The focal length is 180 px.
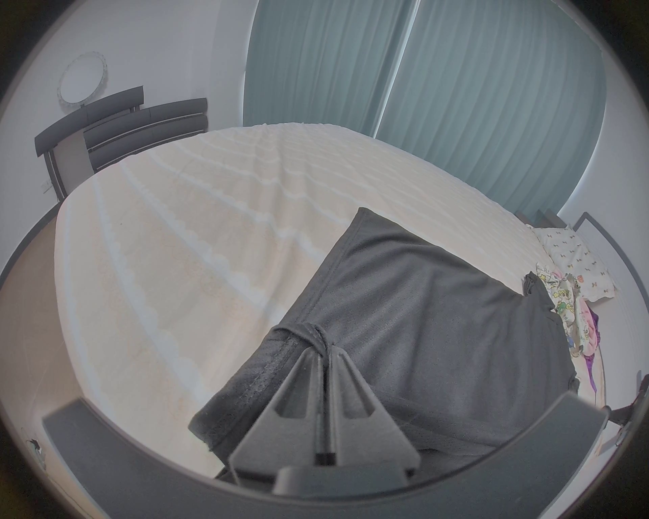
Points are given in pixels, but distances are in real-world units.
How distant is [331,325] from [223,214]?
0.18 metres

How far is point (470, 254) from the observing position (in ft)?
0.86

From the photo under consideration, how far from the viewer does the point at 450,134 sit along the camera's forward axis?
967 millimetres

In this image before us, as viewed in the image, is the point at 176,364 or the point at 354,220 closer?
the point at 176,364

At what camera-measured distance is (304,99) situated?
1.26 meters

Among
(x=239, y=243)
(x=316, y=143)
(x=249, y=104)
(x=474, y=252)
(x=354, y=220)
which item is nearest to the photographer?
(x=239, y=243)

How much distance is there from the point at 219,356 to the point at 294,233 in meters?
0.14

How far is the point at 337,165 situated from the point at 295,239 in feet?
0.98

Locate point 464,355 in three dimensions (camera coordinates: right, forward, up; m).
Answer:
(0.130, 0.121, -0.088)

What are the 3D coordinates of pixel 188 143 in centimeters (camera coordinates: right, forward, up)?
(-37.0, 35.0, 31.8)

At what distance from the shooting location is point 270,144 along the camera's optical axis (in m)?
0.42

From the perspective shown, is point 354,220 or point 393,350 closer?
point 393,350

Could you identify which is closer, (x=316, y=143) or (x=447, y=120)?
(x=316, y=143)

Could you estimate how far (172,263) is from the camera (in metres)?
0.13

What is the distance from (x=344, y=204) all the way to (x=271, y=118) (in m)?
1.97

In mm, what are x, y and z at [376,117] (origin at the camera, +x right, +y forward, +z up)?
(423, 1143, 1145)

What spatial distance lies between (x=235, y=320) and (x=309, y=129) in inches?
34.38

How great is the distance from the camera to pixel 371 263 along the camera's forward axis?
184 millimetres

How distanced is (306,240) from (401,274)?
110 millimetres

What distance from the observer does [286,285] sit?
0.486ft

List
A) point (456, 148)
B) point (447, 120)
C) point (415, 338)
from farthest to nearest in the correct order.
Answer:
point (456, 148)
point (447, 120)
point (415, 338)

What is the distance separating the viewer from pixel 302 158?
37.7 centimetres

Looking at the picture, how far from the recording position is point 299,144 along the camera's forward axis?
46.8cm
